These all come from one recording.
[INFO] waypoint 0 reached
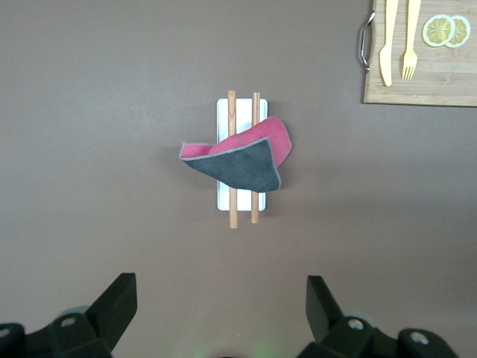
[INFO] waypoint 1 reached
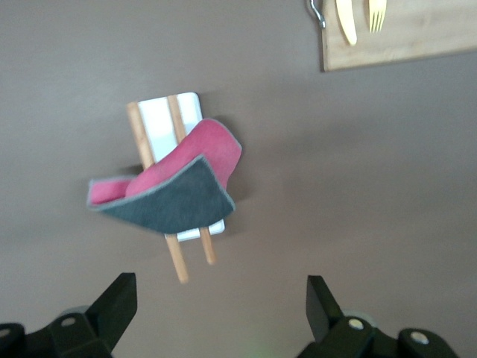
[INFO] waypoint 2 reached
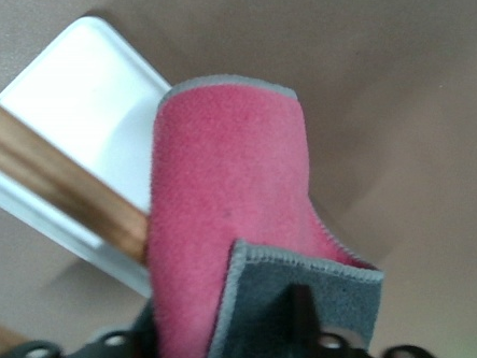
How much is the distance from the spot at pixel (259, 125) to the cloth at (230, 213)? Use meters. About 0.037 m
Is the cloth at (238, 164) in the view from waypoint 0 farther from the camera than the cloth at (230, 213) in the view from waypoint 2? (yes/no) Yes
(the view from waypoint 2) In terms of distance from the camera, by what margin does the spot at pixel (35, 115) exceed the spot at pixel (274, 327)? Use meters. About 0.053 m
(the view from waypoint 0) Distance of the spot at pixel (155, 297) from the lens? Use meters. About 0.686 m
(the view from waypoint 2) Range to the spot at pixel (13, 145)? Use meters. About 0.201 m
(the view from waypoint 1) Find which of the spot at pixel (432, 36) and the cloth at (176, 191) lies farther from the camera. The spot at pixel (432, 36)
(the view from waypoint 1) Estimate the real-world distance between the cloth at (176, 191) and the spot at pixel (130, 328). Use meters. About 0.367 m
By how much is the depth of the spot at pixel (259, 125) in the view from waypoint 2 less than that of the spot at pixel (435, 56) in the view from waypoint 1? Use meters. 0.310 m
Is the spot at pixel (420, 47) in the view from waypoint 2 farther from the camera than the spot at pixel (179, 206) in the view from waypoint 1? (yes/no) No
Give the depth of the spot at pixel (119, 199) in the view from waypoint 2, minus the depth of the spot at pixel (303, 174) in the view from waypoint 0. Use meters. -0.409 m
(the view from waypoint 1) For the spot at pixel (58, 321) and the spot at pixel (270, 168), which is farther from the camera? The spot at pixel (270, 168)
